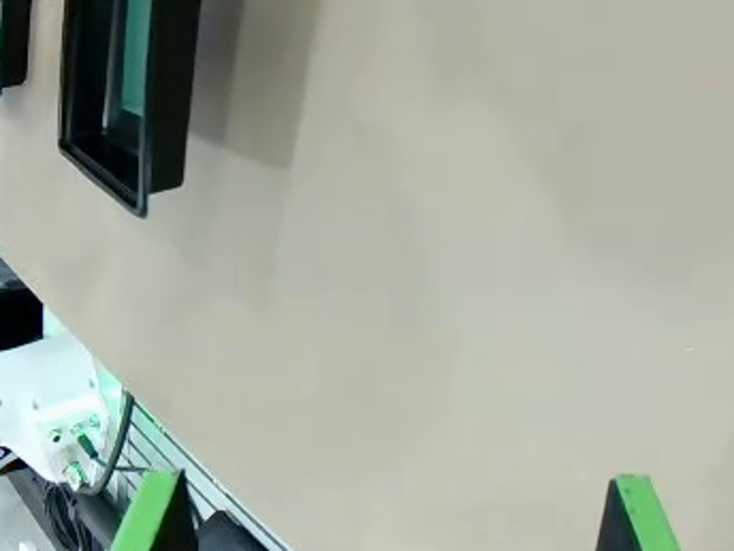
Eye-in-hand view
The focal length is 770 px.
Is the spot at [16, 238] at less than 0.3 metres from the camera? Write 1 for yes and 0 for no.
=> 0
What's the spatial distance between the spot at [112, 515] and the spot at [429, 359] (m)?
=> 0.71 metres
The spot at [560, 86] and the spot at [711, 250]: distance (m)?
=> 0.08 metres
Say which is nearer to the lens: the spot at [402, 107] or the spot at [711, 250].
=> the spot at [711, 250]
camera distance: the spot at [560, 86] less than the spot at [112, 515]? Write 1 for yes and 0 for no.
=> 1
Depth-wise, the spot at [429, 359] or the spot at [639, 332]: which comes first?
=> the spot at [639, 332]
